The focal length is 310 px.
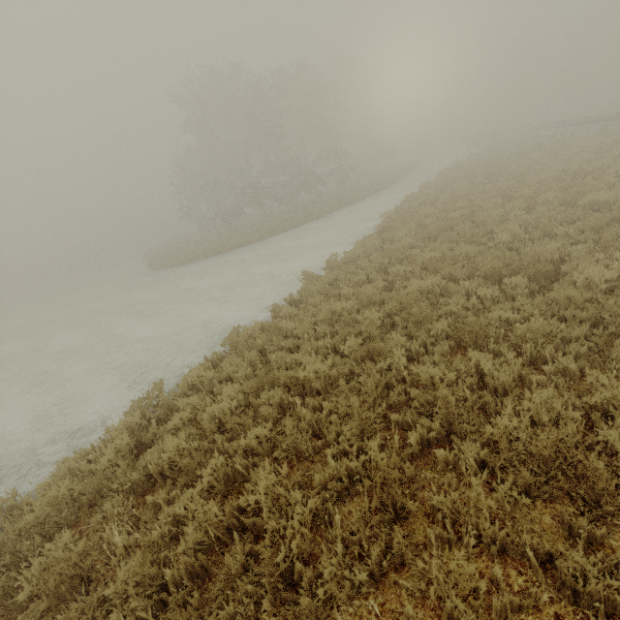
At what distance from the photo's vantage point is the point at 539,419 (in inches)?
145

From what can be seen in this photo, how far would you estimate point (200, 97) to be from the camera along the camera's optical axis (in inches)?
1210

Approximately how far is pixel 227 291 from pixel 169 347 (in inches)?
209

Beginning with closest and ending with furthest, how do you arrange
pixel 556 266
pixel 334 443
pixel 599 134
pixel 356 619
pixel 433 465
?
pixel 356 619 < pixel 433 465 < pixel 334 443 < pixel 556 266 < pixel 599 134

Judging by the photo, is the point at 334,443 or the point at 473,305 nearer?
the point at 334,443

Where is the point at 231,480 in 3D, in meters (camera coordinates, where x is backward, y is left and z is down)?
(-4.51, 1.15, 2.49)

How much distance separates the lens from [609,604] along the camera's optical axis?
233 cm

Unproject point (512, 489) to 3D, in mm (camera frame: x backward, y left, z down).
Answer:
(-3207, -2100, 1859)

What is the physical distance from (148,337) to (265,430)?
1032 cm

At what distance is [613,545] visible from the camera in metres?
2.72

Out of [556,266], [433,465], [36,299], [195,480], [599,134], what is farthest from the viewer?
[36,299]

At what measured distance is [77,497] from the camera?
15.8 feet

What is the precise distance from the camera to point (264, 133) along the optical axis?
3148 centimetres

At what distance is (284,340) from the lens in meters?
7.58

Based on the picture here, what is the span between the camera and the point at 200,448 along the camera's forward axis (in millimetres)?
5141

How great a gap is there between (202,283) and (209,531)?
16.8 metres

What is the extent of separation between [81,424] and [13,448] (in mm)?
1935

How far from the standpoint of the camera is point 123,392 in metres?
8.77

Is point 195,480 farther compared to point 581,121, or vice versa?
point 581,121

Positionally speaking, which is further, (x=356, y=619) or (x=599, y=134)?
(x=599, y=134)
